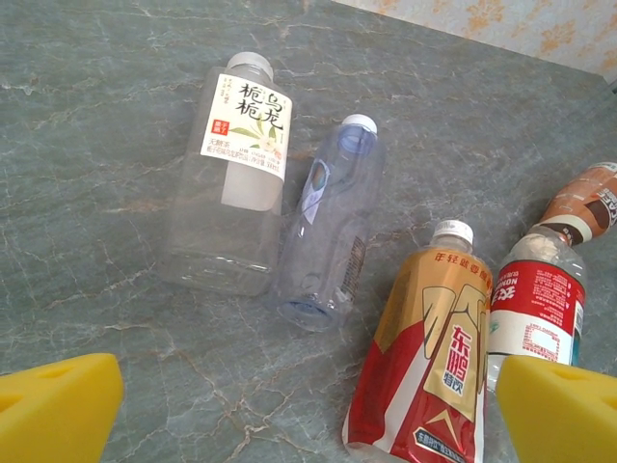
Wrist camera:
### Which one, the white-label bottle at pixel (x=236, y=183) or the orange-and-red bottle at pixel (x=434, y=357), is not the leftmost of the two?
The orange-and-red bottle.

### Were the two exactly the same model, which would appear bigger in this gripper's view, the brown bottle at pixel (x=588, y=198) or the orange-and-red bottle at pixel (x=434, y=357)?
The orange-and-red bottle.

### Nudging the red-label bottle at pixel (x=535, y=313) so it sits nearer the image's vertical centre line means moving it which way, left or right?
Left.

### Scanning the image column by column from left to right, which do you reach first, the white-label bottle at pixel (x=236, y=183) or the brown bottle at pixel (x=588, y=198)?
The white-label bottle.

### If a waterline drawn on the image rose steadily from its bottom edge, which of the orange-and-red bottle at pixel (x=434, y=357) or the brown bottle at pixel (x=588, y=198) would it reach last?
The brown bottle.

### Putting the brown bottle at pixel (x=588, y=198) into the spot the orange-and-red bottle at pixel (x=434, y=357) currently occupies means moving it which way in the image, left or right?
Left.

